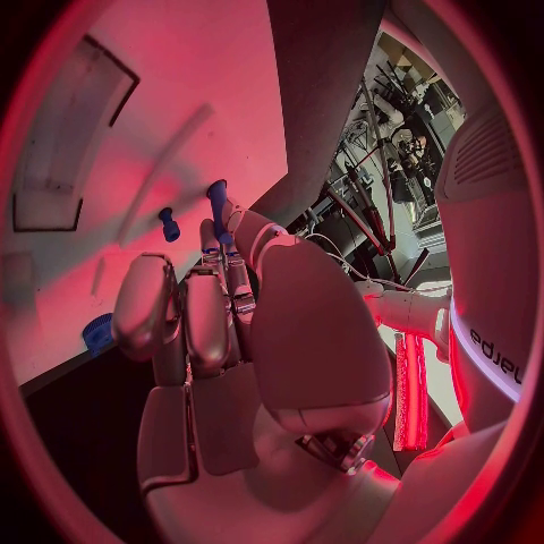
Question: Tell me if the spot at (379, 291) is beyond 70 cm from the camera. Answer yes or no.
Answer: no

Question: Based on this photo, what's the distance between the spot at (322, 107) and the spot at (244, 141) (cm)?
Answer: Roughly 10.3 cm in a straight line.

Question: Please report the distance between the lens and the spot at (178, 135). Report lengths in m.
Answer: Its depth is about 0.068 m.

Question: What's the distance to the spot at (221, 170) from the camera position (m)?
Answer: I'd estimate 0.120 m.

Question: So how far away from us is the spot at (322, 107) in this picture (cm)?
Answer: Roughly 12.8 cm.

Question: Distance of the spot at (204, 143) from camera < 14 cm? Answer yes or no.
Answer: yes

